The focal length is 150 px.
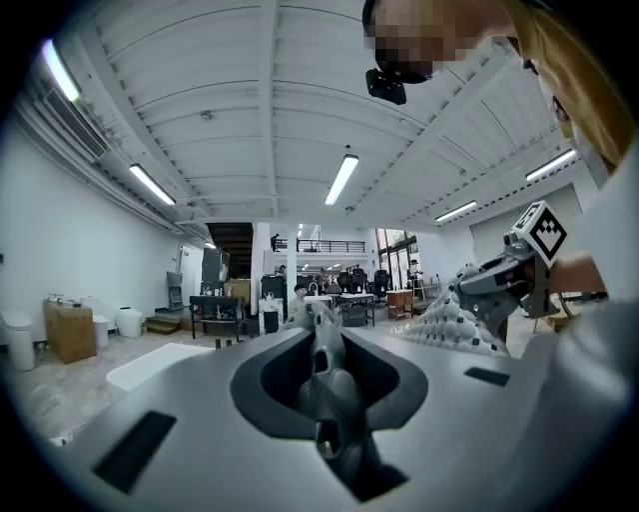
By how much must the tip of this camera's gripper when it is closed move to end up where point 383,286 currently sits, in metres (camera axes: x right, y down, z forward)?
(1.553, 0.760, 3.456)

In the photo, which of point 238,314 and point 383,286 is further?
point 383,286

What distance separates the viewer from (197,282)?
326.7 centimetres

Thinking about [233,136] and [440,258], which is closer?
[233,136]

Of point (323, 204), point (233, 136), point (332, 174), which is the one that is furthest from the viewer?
point (323, 204)

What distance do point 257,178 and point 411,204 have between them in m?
2.95

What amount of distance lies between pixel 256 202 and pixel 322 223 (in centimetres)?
141.6

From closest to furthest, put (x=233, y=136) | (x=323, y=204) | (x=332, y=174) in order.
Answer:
(x=233, y=136) < (x=332, y=174) < (x=323, y=204)

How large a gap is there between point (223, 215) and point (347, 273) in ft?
10.02

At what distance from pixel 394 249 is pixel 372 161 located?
2811 mm

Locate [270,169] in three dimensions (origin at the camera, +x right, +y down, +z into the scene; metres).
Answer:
(-0.660, -1.086, 1.730)

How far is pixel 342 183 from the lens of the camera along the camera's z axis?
1908 millimetres

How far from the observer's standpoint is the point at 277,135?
1.40m

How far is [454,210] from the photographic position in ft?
9.05

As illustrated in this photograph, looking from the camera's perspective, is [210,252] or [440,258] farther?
[440,258]

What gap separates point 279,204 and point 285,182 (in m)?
0.67

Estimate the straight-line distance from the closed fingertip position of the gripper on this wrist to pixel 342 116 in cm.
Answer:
183.5

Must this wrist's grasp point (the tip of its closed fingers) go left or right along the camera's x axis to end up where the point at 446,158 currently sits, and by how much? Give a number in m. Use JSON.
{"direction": "right", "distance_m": 1.793}

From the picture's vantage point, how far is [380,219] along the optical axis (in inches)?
131.75

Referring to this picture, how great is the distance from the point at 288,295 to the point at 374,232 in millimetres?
2774

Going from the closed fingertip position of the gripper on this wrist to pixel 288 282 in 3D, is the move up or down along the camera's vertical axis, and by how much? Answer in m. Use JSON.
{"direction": "down", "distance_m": 0.504}

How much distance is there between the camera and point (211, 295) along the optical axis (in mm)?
2391

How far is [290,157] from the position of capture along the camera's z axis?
1.74 metres

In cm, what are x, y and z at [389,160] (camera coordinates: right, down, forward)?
(93.5, -128.2, 176.5)

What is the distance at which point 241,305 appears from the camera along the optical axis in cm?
253.3

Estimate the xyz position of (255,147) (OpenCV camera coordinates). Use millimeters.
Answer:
(-795, -1278, 1497)

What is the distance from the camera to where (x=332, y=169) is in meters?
1.98
